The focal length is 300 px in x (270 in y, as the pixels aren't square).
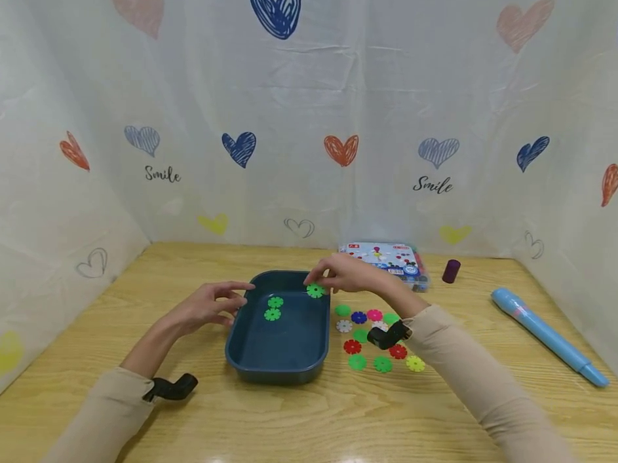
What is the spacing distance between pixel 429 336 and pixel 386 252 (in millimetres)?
377

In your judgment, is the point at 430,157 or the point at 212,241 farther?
the point at 212,241

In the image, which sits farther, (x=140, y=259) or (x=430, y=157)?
(x=140, y=259)

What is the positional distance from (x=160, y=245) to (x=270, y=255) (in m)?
0.296

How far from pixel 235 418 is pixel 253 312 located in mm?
214

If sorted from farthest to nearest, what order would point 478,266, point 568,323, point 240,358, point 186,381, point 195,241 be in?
point 195,241 > point 478,266 > point 568,323 > point 240,358 > point 186,381

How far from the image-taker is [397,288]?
43.0 centimetres

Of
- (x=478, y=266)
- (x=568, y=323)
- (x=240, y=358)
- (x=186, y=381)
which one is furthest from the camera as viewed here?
(x=478, y=266)

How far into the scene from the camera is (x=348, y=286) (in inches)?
18.65

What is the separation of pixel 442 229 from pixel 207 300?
22.59 inches

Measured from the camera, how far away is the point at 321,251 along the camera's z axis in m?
0.829

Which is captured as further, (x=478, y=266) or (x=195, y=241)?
(x=195, y=241)

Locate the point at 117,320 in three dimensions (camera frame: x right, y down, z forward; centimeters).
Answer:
(-36.6, 19.0, 61.4)

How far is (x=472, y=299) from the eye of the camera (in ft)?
2.183

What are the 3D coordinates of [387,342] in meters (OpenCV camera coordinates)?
(0.115, 0.181, 0.439)

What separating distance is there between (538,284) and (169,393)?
809mm

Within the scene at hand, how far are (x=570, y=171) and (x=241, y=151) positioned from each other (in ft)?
2.217

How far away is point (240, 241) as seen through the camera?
84.8 centimetres

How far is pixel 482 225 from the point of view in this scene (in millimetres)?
728

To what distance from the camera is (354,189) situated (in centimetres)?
68.8

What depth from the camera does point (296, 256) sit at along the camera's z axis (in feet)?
2.646

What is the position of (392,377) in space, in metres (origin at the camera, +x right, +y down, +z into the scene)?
(0.142, 0.274, 0.504)

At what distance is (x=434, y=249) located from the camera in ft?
2.597
